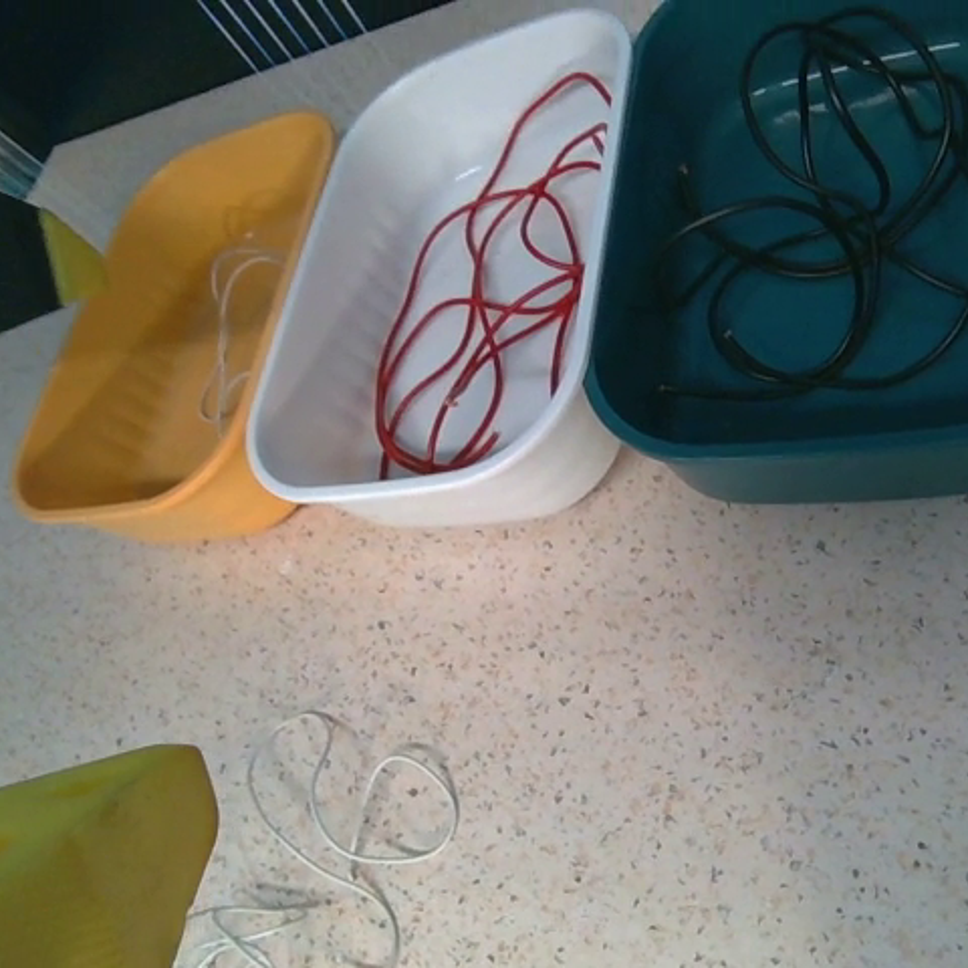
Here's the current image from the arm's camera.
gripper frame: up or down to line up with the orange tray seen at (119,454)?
Down.
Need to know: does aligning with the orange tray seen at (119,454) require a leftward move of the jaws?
Yes.
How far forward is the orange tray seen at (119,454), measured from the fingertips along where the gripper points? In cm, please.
~33.9 cm.
